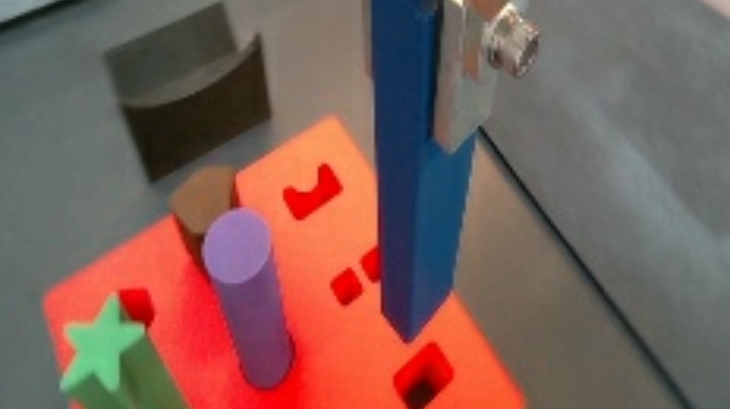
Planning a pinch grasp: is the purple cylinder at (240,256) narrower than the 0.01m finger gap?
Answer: no
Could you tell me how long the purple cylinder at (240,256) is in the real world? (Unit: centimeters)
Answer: about 9.7cm
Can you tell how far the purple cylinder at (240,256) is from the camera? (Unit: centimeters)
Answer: about 23.5cm
